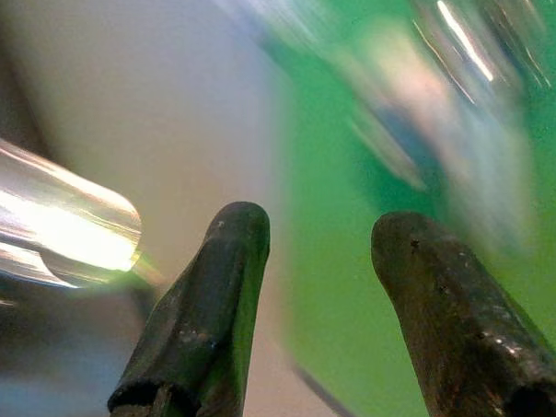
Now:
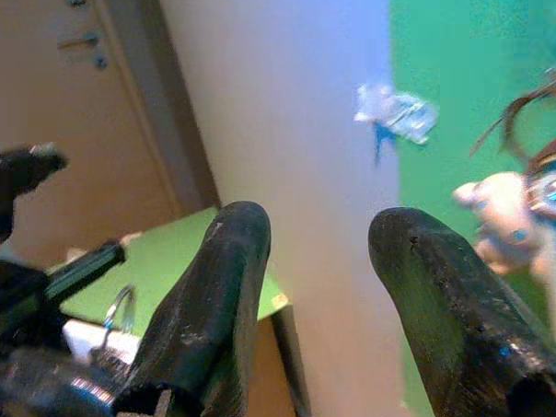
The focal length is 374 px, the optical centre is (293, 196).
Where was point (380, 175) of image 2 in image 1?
[243, 70]
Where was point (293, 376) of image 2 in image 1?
hidden
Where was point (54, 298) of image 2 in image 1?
out of view
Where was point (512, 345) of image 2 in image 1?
on the gripper
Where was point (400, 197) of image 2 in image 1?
[269, 91]
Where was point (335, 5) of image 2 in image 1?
out of view
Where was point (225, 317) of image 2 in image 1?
on the gripper
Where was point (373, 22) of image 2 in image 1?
out of view
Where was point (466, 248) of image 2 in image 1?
on the gripper
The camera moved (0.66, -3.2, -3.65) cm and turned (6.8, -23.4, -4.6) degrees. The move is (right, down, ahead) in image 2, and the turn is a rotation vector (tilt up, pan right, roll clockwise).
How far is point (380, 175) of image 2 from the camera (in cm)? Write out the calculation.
In image 1: (243, 70)
Lens distortion: small
Corrected for the turn = (243, 70) rotated by (-6.8, 23.4, 4.6) degrees = (407, 117)
Disparity in y = 117 - 175 = -58 px
Pixels from centre = 117 - 196 = -79 px
Depth = (focal length * move down - pixels from centre * move ahead) / disparity = (374 * (-3.2) - (-79) * (-3.65)) / (-58) = (-1196.8 - 288.35) / (-58) = -1485.15 / (-58) = 25.6 cm
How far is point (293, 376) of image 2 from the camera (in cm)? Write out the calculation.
In image 1: hidden, so can't triangulate
Depth: about 82.2 cm
